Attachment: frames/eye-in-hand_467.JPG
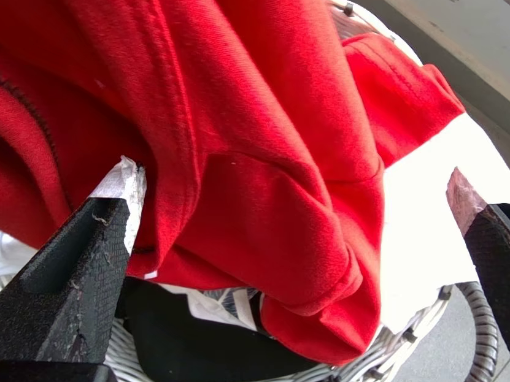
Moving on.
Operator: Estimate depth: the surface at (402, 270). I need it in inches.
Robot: 10.4
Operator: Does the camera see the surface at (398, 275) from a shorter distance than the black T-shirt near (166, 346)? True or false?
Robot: true
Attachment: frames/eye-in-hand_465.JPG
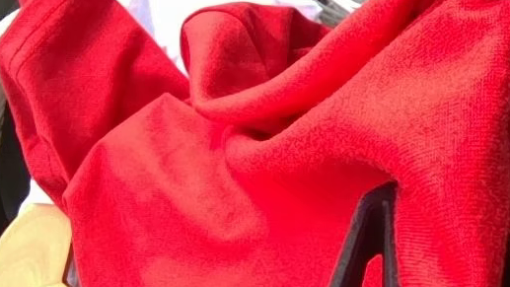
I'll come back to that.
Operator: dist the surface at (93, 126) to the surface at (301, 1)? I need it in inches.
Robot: 6.4
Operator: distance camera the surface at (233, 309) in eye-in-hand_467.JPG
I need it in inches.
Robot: 10.5
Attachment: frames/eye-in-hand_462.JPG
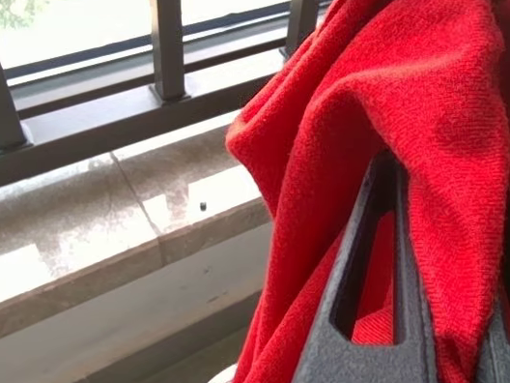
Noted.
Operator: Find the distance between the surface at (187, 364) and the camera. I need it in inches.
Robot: 30.4
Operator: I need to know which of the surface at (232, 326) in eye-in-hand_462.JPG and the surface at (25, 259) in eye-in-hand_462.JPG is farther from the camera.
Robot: surface at (232, 326) in eye-in-hand_462.JPG
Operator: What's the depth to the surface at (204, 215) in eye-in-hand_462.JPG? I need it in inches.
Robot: 22.0
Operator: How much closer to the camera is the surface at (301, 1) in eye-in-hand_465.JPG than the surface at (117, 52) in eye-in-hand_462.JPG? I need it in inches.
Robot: 6.2
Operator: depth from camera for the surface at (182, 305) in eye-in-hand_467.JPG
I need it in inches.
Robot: 11.8
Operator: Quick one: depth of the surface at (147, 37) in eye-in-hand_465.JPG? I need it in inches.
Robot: 16.9
